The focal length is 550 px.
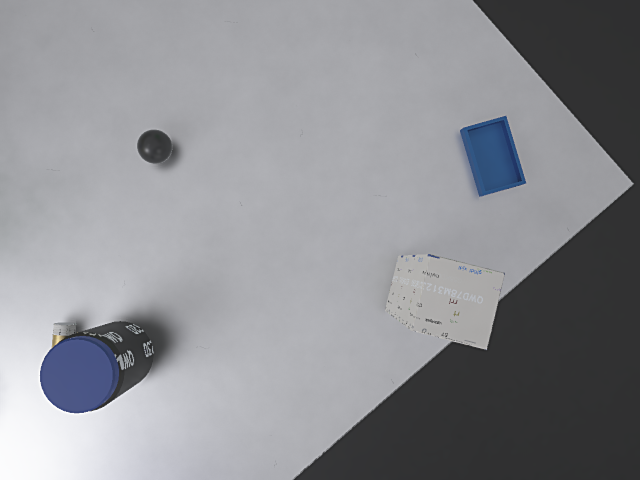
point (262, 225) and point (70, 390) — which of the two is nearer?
point (70, 390)

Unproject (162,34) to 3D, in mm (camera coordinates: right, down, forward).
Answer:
(-206, -268, 723)

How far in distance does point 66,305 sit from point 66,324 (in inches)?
1.20

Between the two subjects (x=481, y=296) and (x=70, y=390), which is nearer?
(x=481, y=296)

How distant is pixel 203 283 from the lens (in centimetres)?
71.1

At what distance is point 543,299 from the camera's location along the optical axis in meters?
1.470

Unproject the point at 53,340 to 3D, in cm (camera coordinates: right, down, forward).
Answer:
(-33.0, 12.4, 68.5)

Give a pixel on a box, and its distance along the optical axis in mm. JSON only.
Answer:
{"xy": [445, 298], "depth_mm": 508}

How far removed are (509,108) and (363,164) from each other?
0.670 feet

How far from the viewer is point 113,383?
578 millimetres

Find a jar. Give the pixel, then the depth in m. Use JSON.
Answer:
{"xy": [95, 366], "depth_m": 0.577}

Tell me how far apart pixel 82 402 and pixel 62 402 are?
0.068 feet

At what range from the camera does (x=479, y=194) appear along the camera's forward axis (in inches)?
28.07

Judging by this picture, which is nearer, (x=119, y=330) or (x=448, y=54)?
(x=119, y=330)

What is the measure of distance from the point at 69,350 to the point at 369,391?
1.175 feet

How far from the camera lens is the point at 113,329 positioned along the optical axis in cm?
64.0

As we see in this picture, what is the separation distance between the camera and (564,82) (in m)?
1.491

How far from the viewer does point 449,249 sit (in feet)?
2.342

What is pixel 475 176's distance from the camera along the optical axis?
70.9cm
